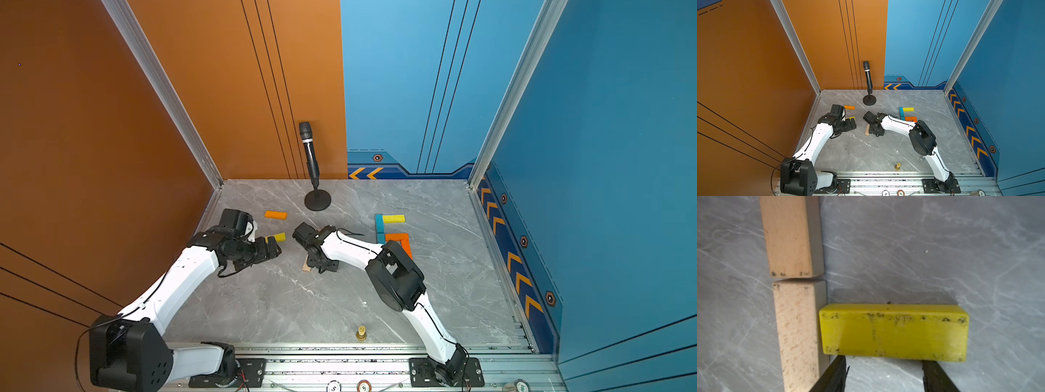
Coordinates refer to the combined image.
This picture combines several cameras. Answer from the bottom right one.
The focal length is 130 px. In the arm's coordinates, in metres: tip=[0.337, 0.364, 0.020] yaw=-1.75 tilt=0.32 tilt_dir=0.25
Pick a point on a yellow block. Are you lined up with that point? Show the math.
Yellow block: at (893, 332)
Spot straight below the gripper: (886, 352)
Error right in the picture ≈ 0.006 m
Error up in the picture ≈ 0.027 m
Picture right, in the arm's axes = (cos(yaw), sin(yaw)) = (cos(-1.75), sin(-1.75)) = (-0.178, -0.984)
Picture up, in the arm's axes = (-sin(yaw), cos(yaw)) = (0.984, -0.178)
Move = error right × picture right + error up × picture up = 0.006 × (-0.178, -0.984) + 0.027 × (0.984, -0.178) = (0.025, -0.011) m
New position = tip + move = (0.337, 0.364) + (0.025, -0.011) = (0.362, 0.353) m
Length of the move = √(0.025² + (-0.011)²) = 0.027 m
Lined up (within 0.02 m)? 0.027 ≥ 0.02, so no
